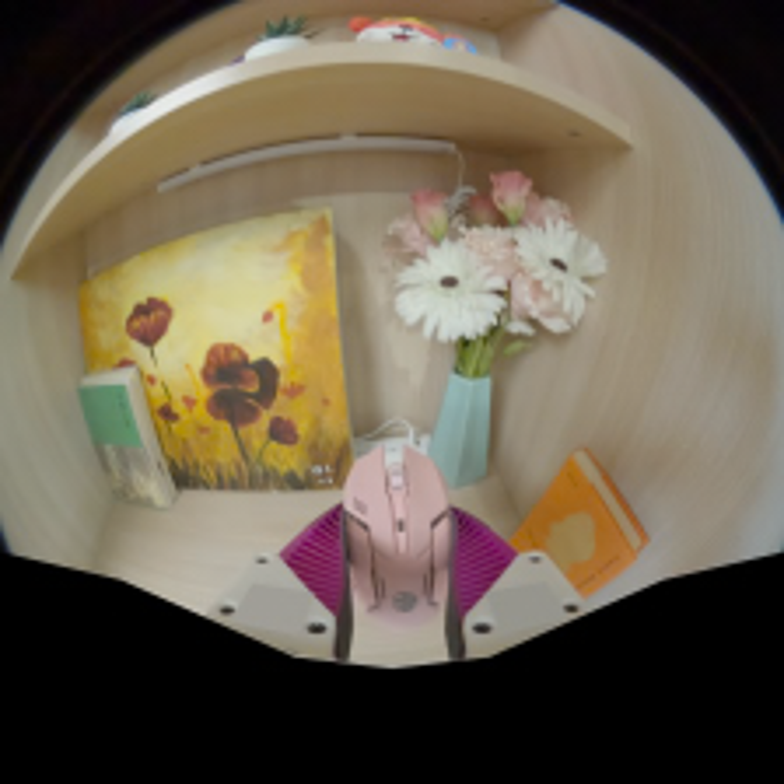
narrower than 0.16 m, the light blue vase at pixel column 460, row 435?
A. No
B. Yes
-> B
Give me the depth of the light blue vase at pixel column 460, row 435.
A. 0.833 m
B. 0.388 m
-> B
